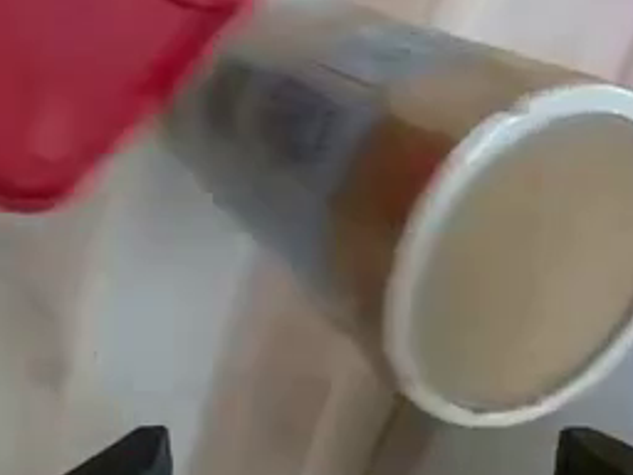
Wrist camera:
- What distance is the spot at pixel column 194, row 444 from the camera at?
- Roughly 0.264 m.
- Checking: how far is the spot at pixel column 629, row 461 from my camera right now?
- Roughly 0.093 m.
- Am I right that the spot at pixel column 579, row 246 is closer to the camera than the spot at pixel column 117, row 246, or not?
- Yep.
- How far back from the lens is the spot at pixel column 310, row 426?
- Roughly 0.286 m.
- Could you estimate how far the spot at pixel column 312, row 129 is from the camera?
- Roughly 0.150 m.
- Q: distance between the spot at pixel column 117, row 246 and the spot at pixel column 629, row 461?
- Roughly 0.161 m.
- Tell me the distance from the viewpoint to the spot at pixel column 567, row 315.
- Roughly 0.147 m.
